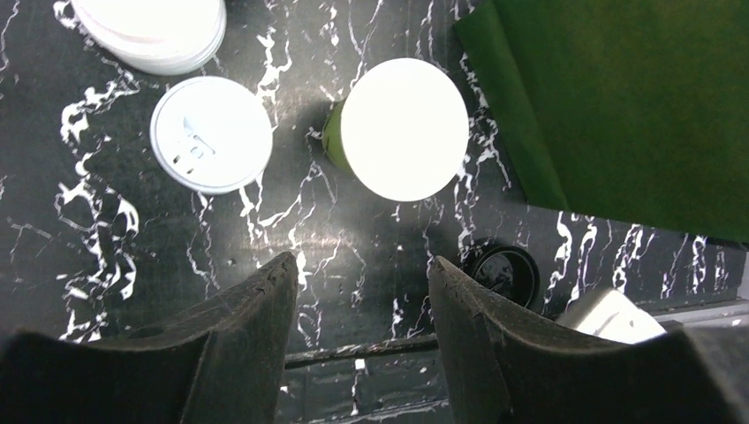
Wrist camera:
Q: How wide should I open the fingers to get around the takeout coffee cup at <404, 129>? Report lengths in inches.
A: 3.4
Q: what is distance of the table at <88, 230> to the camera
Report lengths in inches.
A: 11.2
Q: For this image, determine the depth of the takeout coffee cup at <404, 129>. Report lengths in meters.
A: 0.238
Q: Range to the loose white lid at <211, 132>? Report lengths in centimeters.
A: 28.9
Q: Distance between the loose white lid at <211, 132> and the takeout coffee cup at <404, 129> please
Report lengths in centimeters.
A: 15.0
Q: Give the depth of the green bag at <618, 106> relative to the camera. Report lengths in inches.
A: 10.1
